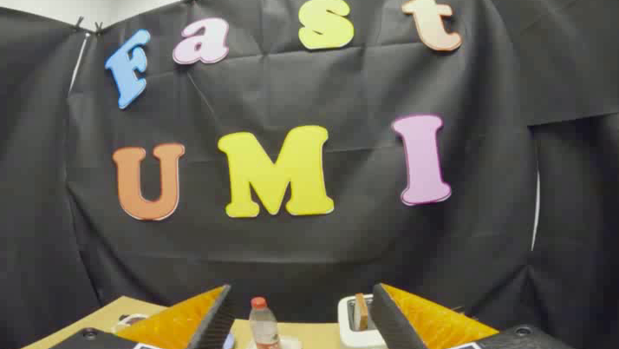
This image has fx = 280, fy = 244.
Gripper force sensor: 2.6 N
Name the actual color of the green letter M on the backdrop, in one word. Yellow
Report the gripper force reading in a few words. 2.6 N
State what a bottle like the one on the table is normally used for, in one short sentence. It is normally used to hold a drink.
Report the depth value at the surface at x=196, y=51. [centimetres] 90.5cm
For this image, determine the depth of the red cap near x=259, y=303. [centimetres] 50.5cm
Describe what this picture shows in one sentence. Colorful letters hang on a black cloth backdrop behind a table with a few items on it, with the gripper's two fingers visible at the bottom.
Let me know the depth of the white toaster near x=363, y=348. [centimetres] 40.4cm
